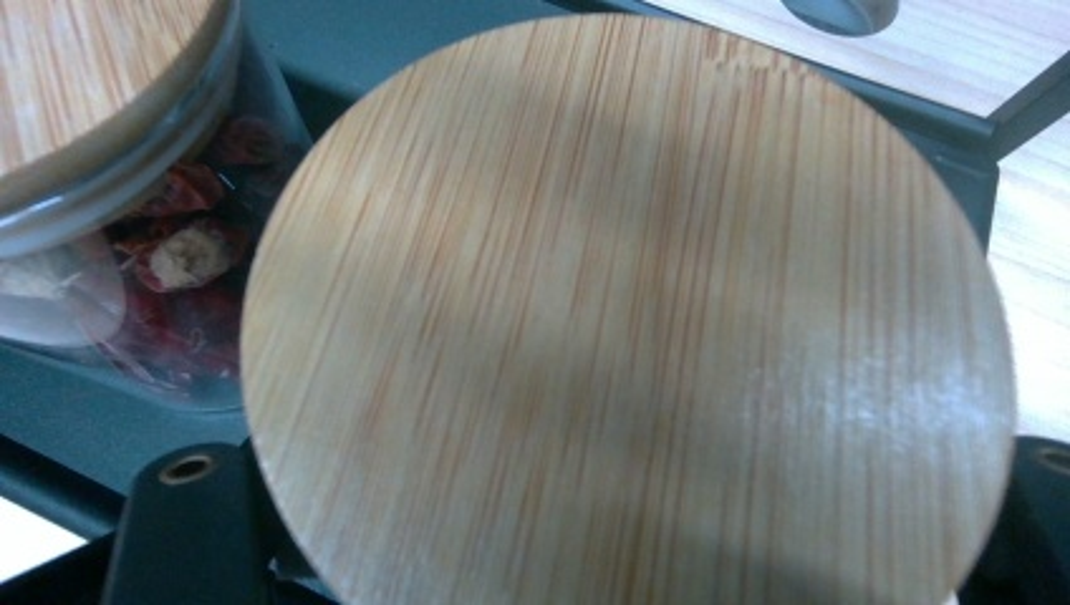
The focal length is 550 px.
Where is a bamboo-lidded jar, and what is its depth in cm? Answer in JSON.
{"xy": [627, 313], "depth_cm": 4.5}
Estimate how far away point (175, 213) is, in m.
0.075
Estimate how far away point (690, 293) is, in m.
0.045
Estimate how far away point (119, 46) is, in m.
0.060
